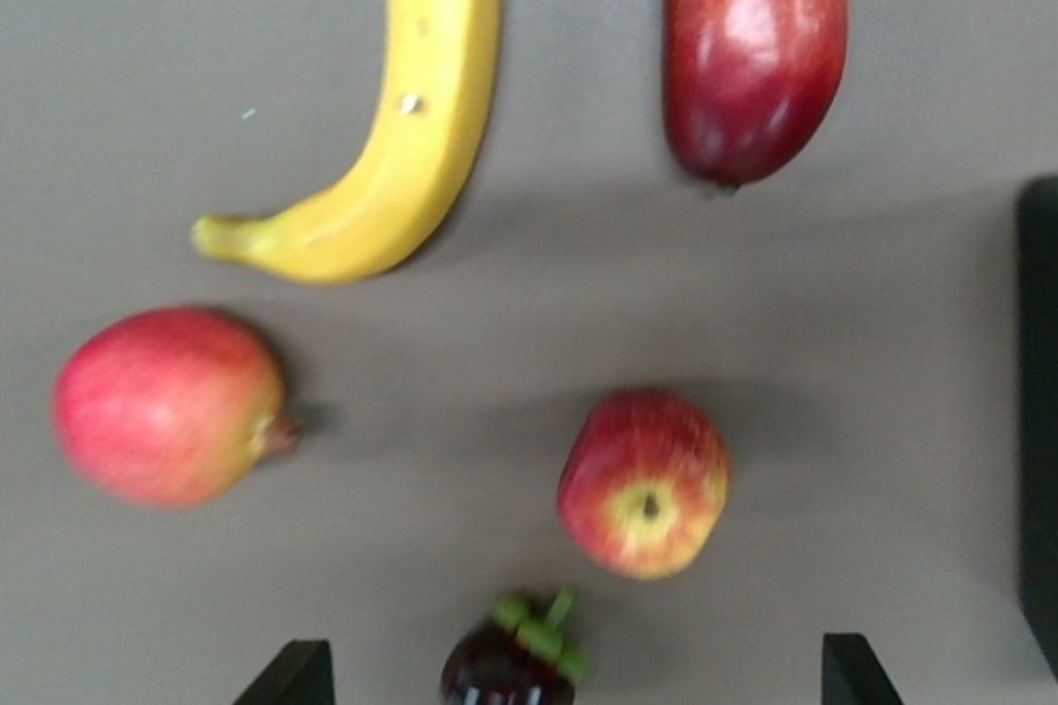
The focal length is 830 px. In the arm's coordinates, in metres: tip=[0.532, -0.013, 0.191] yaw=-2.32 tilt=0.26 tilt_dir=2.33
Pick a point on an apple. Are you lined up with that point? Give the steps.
Apple: pixel (644, 481)
Where the gripper would land: (616, 326)
Error right in the image ≈ 0.011 m
Error up in the image ≈ -0.042 m
Image right, in the arm's axes = (cos(yaw), sin(yaw)) = (cos(-2.32), sin(-2.32)) = (-0.681, -0.732)
Image up, in the arm's axes = (-sin(yaw), cos(yaw)) = (0.732, -0.681)
Move = error right · image right + error up · image up = 0.011 · (-0.681, -0.732) + (-0.042) · (0.732, -0.681) = (-0.038, 0.021) m
Target = tip + move = (0.532, -0.013) + (-0.038, 0.021) = (0.494, 0.008) m
Distance to move = √((-0.038)² + 0.021²) = 0.043 m
Lined up (within 0.02 m)? 0.043 ≥ 0.02, so no
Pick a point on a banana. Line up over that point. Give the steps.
Banana: pixel (439, 56)
Where the gripper would land: (616, 326)
Error right in the image ≈ -0.058 m
Error up in the image ≈ 0.112 m
Image right, in the arm's axes = (cos(yaw), sin(yaw)) = (cos(-2.32), sin(-2.32)) = (-0.681, -0.732)
Image up, in the arm's axes = (-sin(yaw), cos(yaw)) = (0.732, -0.681)
Move = error right · image right + error up · image up = -0.058 · (-0.681, -0.732) + 0.112 · (0.732, -0.681) = (0.121, -0.034) m
Target = tip + move = (0.532, -0.013) + (0.121, -0.034) = (0.653, -0.047) m
Distance to move = √(0.121² + (-0.034)²) = 0.126 m
Lined up to begin with (within 0.02 m)? 0.126 ≥ 0.02, so no
